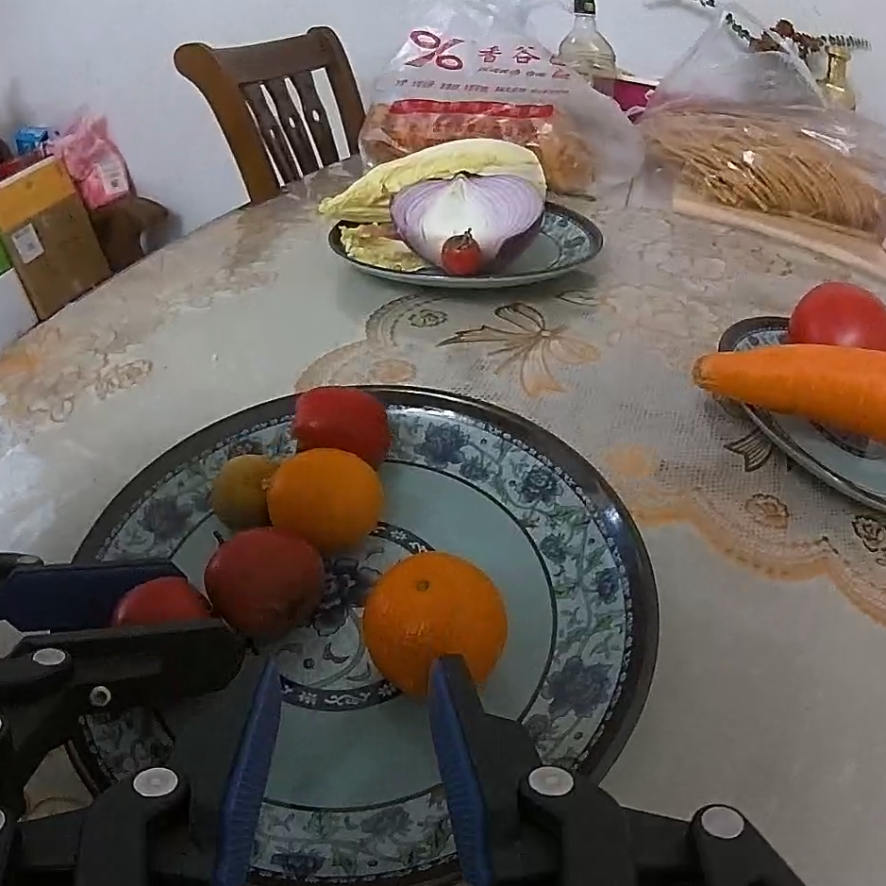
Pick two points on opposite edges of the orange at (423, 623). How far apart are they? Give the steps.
Actual span ~ 3.5 cm
Endpoints: (361, 635), (506, 608)
Span in pixels = sqrt((506 - 361)**2 + (635 - 608)**2) = 147 px
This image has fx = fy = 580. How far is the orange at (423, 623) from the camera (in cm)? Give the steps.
Distance = focal length * actual span / span in pixels = 580 * 3.5 / 147 = 13.8 cm
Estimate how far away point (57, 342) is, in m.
0.34
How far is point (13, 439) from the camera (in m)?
0.27
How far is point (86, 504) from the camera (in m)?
0.22
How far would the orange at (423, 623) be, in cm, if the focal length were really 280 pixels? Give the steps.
Distance = focal length * actual span / span in pixels = 280 * 3.5 / 147 = 6.7 cm
